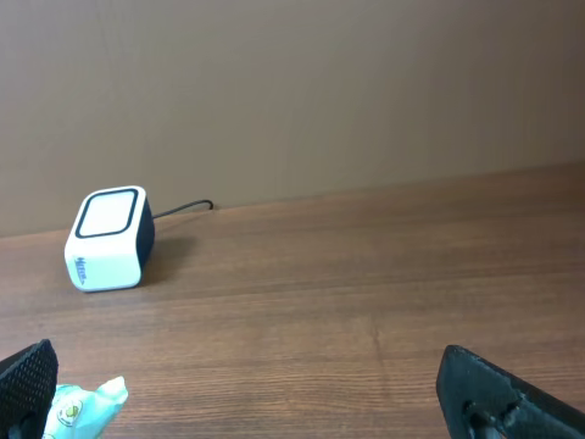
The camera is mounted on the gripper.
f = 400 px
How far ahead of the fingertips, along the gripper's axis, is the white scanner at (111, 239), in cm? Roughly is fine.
33 cm.
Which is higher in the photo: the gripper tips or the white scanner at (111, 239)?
The white scanner at (111, 239).
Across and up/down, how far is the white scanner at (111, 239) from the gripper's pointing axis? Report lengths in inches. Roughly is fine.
Left: 6 in and down: 6 in.
